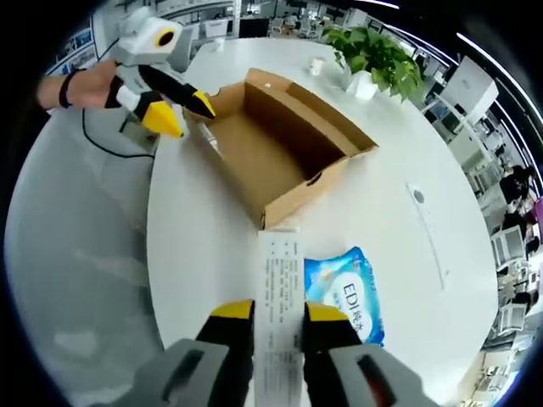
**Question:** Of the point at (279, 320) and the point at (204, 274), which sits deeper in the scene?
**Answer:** point at (204, 274)

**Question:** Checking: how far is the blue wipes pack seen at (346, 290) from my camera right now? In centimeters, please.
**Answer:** 21

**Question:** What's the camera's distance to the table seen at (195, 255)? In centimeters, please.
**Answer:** 24

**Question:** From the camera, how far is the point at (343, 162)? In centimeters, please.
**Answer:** 23

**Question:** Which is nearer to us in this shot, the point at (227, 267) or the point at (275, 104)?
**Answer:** point at (227, 267)

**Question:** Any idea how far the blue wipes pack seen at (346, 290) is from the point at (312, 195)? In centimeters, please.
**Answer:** 15

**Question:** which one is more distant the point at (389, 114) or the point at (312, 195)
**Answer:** point at (389, 114)

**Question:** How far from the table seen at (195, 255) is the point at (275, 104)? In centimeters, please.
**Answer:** 30

